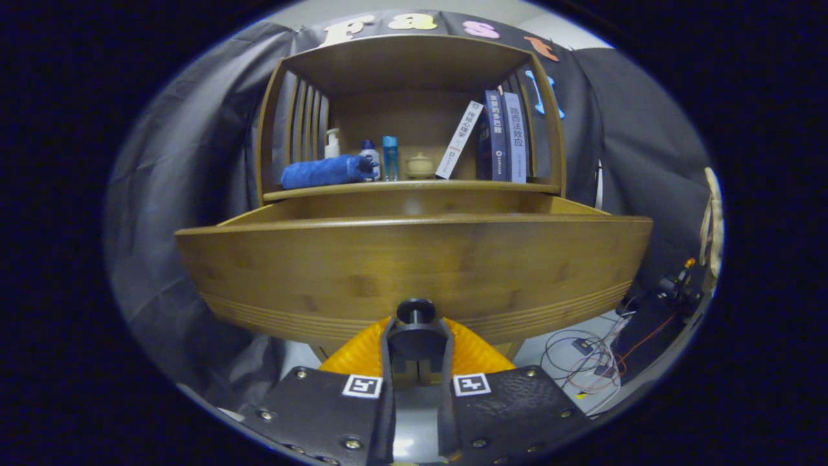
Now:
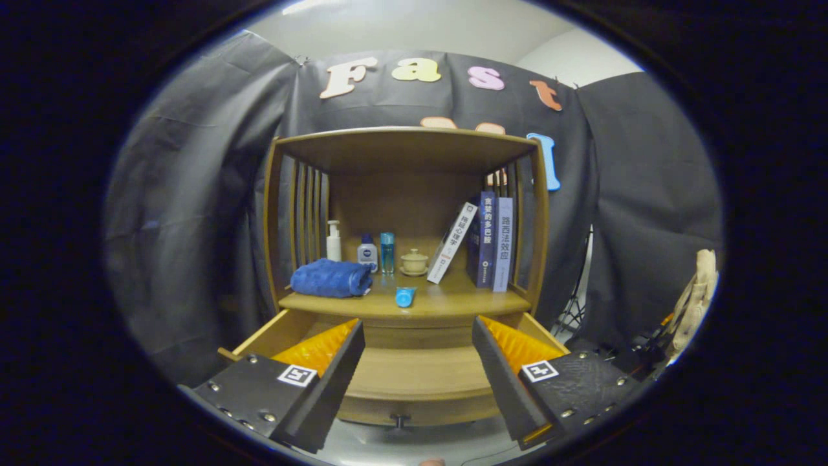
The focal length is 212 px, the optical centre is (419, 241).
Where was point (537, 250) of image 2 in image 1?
[552, 127]
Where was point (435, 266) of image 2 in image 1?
[443, 160]
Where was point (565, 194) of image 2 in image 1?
[571, 122]
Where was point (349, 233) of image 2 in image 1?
[349, 147]
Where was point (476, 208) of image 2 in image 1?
[482, 106]
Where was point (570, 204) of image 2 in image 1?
[577, 133]
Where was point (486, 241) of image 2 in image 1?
[497, 131]
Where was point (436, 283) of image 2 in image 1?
[446, 180]
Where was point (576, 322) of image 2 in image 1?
hidden
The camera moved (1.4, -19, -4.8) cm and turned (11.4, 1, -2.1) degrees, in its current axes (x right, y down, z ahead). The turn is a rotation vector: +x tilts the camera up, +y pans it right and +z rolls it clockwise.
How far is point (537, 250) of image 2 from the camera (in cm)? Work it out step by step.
Same point in image 1: (552, 127)
Lens distortion: too large to triangulate
Estimated depth ≈ 37.0 cm
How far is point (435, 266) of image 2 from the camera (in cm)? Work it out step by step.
Same point in image 1: (443, 160)
Lens distortion: too large to triangulate
Estimated depth ≈ 54.0 cm
